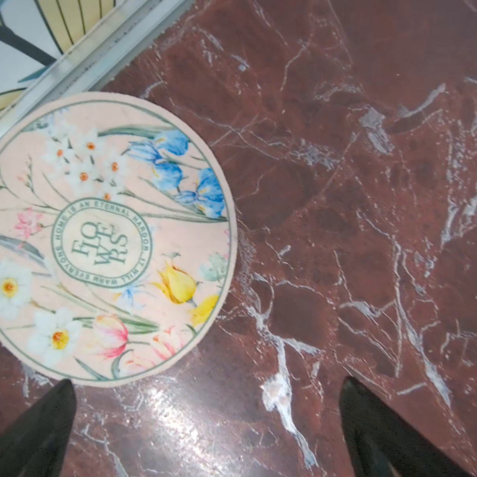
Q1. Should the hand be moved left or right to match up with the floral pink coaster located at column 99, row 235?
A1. left

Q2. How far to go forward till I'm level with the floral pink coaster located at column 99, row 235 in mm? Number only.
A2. 95

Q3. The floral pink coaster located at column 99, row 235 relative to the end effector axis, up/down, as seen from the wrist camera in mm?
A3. 10 up

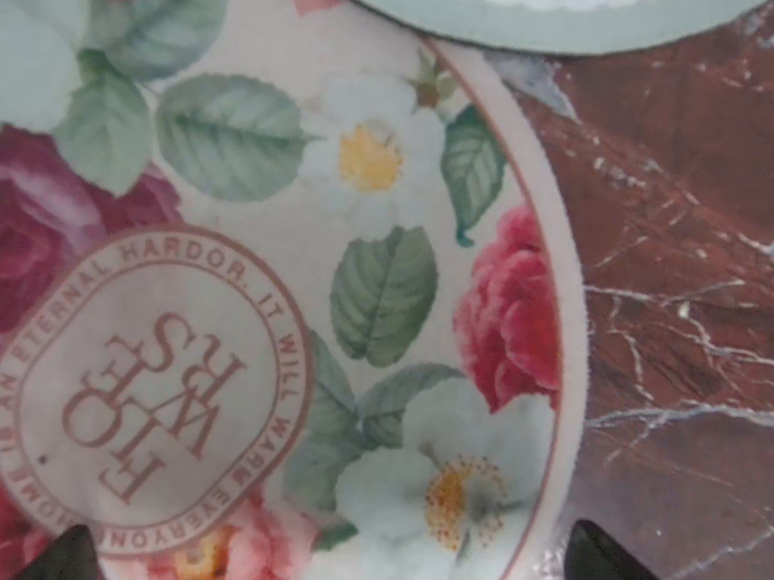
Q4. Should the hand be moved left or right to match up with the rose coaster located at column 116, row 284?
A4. left

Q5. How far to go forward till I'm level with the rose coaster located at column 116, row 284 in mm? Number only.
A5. 22

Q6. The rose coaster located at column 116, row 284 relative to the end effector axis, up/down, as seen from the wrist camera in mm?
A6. 41 up

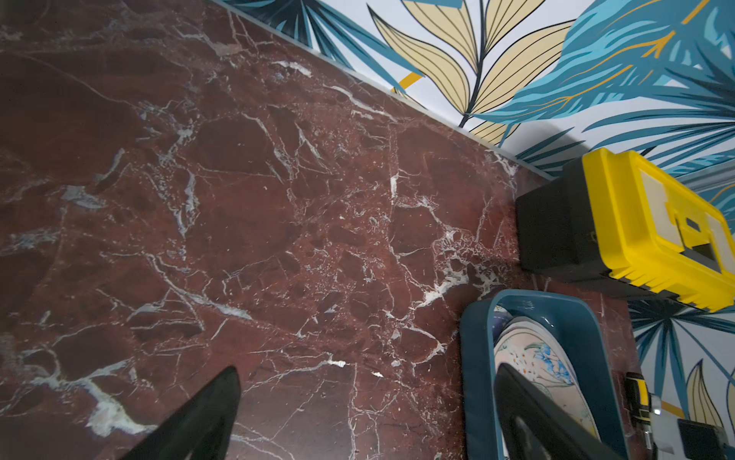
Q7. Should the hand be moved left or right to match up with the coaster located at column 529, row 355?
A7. right

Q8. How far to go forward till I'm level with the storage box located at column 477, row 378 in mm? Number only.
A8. 144

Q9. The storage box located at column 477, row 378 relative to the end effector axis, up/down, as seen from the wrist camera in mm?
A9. 211 down

